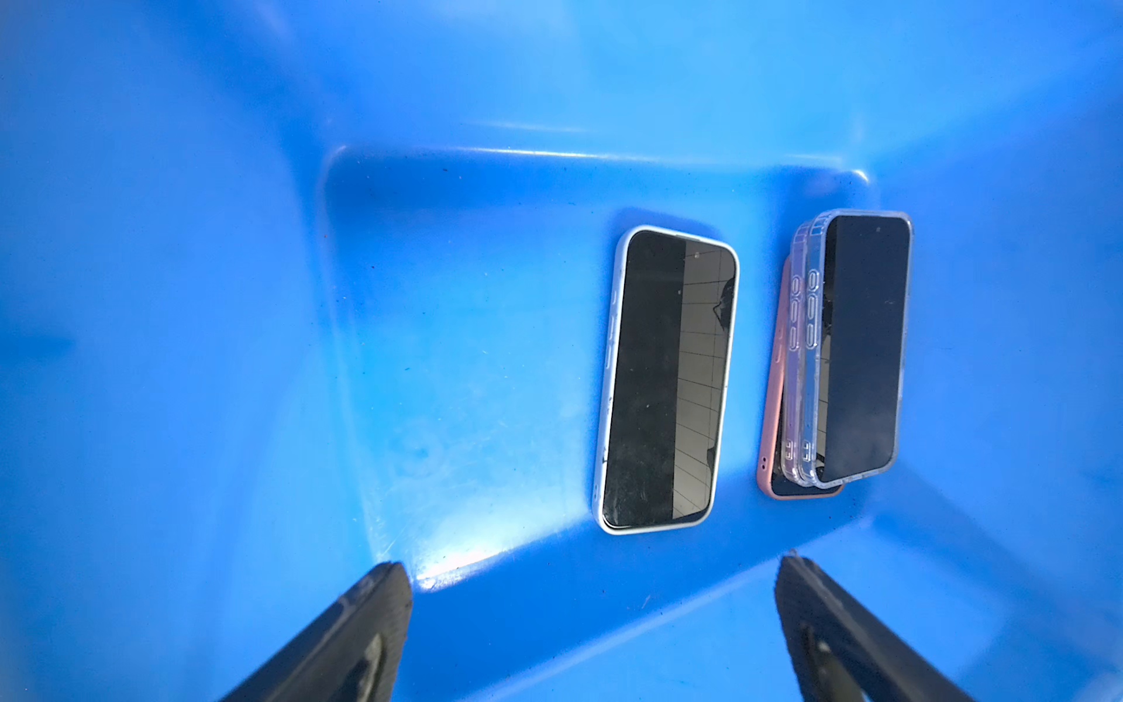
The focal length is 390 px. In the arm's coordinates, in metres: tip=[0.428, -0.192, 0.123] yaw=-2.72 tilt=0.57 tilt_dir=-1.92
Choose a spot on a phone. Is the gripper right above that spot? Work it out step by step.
Phone: pixel (672, 313)
Where the gripper would land: (489, 449)
Error right in the picture ≈ 0.099 m
Error up in the picture ≈ 0.061 m
Picture right, in the arm's axes = (cos(yaw), sin(yaw)) = (cos(-2.72), sin(-2.72)) = (-0.912, -0.409)
Picture up, in the arm's axes = (-sin(yaw), cos(yaw)) = (0.409, -0.912)
Move = error right × picture right + error up × picture up = 0.099 × (-0.912, -0.409) + 0.061 × (0.409, -0.912) = (-0.065, -0.096) m
New position = tip + move = (0.428, -0.192) + (-0.065, -0.096) = (0.363, -0.288) m
Distance to move = √((-0.065)² + (-0.096)²) = 0.116 m
Lined up (within 0.02 m)? 0.116 ≥ 0.02, so no
